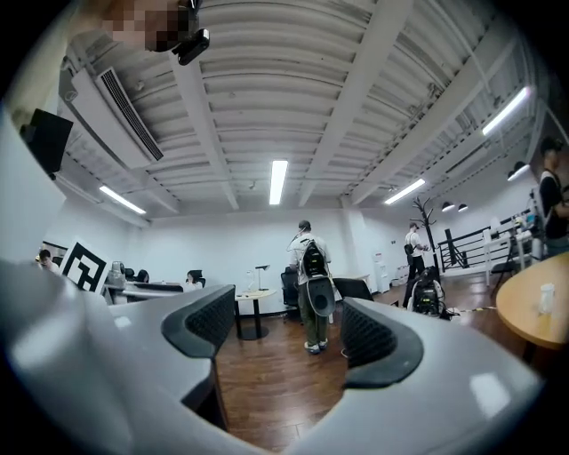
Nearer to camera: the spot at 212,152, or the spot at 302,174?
The closer one is the spot at 212,152.
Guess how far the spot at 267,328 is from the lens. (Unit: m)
About 2.06 m.
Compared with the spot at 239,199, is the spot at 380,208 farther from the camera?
Yes
